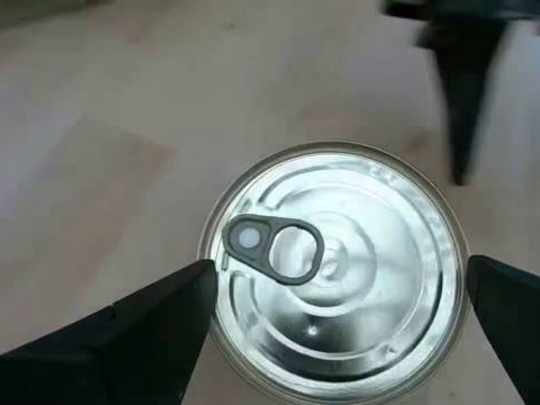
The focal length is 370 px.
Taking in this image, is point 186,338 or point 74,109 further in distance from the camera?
point 74,109

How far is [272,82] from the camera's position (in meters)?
0.177

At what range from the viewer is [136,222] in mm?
144

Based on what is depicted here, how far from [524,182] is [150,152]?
7.23 inches

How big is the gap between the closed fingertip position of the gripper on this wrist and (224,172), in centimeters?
7.1

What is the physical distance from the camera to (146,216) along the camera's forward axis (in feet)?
0.475

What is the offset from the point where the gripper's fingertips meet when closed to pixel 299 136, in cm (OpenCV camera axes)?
(-0.7, -5.1, 6.0)

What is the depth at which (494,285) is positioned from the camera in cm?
8.7

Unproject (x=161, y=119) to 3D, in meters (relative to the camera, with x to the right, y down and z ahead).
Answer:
(-0.046, -0.035, 0.162)

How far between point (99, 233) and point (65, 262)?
14 millimetres

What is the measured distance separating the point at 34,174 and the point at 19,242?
2.6 cm

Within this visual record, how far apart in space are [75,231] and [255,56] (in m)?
0.113

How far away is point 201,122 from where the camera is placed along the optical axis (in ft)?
0.538

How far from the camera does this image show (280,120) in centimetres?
17.0

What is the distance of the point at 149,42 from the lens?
6.95 inches

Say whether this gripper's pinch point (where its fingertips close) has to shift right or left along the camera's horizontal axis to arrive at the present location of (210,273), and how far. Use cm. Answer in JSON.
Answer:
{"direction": "left", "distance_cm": 3.8}

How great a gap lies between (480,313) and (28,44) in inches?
7.97

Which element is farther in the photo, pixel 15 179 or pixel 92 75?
pixel 92 75

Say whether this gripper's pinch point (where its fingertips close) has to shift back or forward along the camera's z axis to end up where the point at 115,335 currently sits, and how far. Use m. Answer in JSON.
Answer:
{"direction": "back", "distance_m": 0.043}

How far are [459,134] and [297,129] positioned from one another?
2.85 inches

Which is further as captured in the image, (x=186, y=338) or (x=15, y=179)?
(x=15, y=179)

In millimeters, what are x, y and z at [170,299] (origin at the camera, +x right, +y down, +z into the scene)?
(-22, 21, 82)

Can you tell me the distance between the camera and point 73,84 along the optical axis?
0.534ft

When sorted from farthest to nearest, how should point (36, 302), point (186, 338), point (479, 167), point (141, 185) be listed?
point (479, 167) → point (141, 185) → point (36, 302) → point (186, 338)

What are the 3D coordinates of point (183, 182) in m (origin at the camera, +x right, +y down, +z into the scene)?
(-0.034, -0.008, 0.152)

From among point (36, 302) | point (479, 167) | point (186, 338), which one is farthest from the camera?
point (479, 167)

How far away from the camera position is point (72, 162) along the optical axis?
5.88 inches
